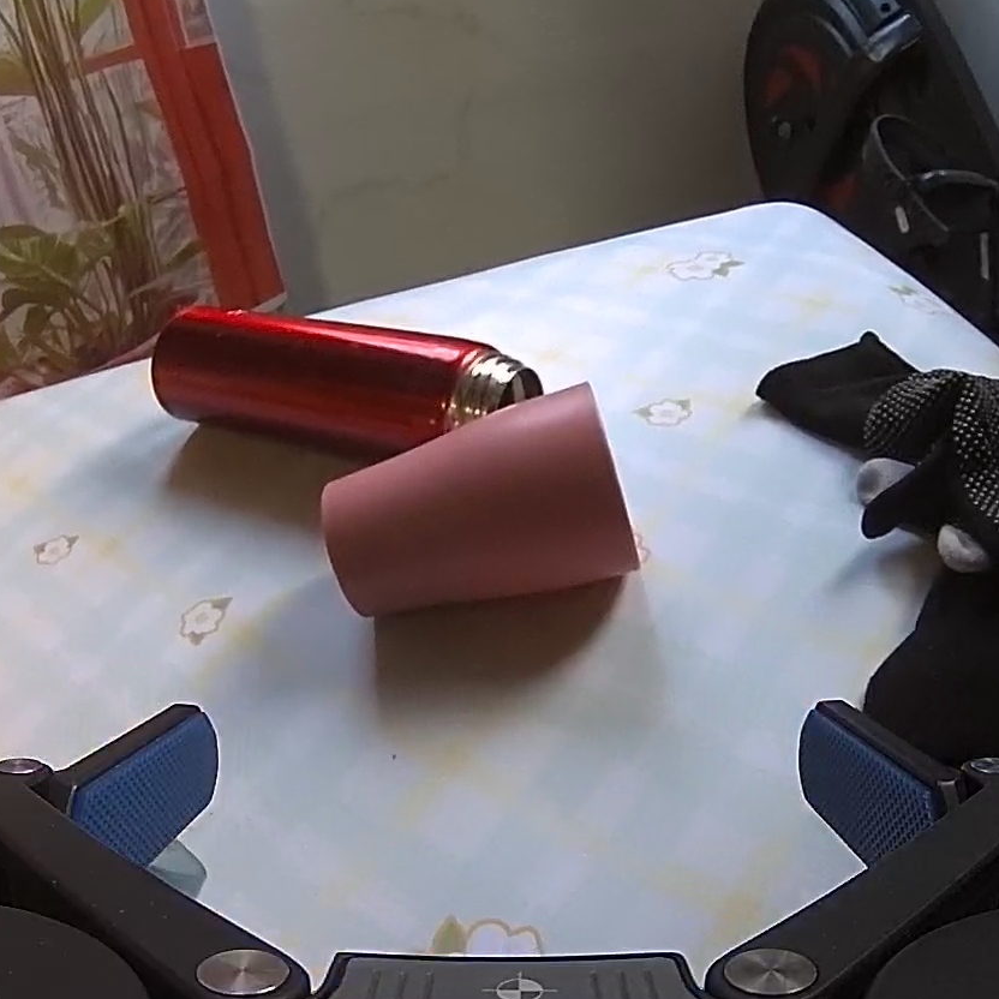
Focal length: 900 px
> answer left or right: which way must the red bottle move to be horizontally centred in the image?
Right
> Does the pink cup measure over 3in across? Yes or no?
No
